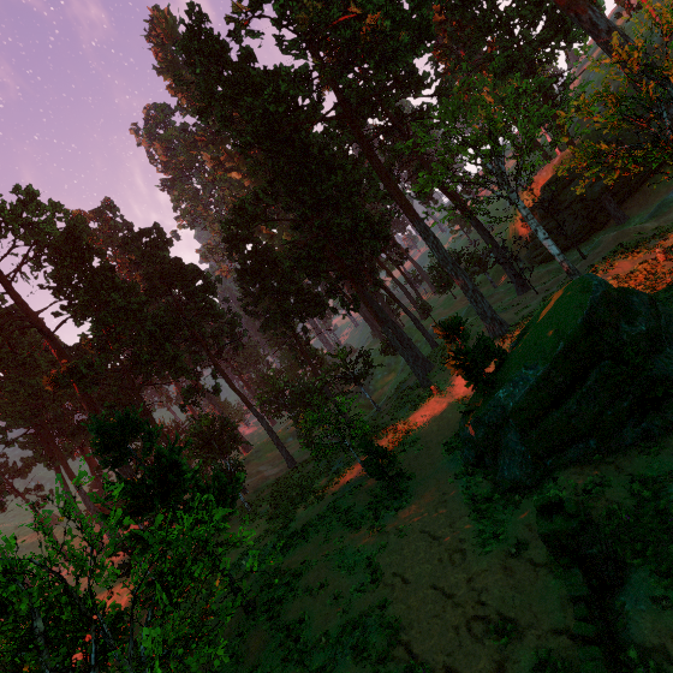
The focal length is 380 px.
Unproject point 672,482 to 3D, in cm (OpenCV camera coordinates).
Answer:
(960, 420, 1129)

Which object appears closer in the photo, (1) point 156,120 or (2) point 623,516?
(2) point 623,516

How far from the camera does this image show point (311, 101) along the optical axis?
3263 cm

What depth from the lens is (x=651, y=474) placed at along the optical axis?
39.2ft

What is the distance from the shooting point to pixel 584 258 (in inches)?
1242

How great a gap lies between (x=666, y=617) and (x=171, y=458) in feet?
53.8

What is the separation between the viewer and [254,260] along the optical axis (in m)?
38.6

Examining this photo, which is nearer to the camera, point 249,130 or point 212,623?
point 212,623

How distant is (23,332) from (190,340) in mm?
20899

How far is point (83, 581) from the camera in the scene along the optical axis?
39.9 metres

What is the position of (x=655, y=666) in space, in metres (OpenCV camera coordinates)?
(6.30, 6.54, 7.69)

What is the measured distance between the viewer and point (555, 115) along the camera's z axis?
119ft

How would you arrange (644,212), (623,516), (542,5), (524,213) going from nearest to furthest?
(623,516) < (524,213) < (542,5) < (644,212)

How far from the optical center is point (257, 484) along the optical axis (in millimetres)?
39682

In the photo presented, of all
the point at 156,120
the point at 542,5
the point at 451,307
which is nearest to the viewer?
the point at 542,5

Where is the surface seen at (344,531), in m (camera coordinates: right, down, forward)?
(0.39, 10.24, 19.87)

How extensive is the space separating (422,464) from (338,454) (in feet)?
38.7

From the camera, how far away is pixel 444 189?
119ft

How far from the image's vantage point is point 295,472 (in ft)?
117

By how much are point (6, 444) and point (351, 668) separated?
155 ft

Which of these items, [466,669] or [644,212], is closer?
[466,669]

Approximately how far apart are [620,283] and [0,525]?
10731 centimetres

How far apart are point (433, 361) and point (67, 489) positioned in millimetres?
46770
